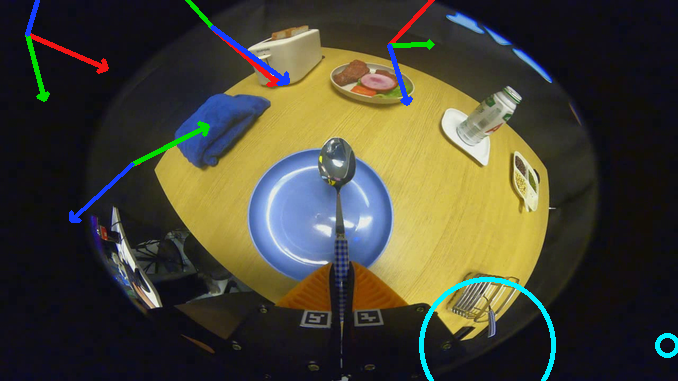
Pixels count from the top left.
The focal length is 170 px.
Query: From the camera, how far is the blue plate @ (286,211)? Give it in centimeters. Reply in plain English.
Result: Roughly 22.7 centimeters from the viewpoint.
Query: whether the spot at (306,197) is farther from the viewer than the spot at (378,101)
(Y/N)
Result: N.
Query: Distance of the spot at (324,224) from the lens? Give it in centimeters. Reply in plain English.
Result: It's 22.5 centimeters away.
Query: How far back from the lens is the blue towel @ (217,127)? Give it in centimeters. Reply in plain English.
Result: Close to 20.1 centimeters.
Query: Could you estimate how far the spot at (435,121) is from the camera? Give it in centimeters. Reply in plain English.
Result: That's 29.4 centimeters.
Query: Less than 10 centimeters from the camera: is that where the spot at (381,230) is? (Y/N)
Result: N.
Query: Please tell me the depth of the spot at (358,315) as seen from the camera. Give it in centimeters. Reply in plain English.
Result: Roughly 6.2 centimeters from the viewpoint.
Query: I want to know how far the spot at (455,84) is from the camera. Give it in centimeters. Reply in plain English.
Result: I'd say 34.4 centimeters.
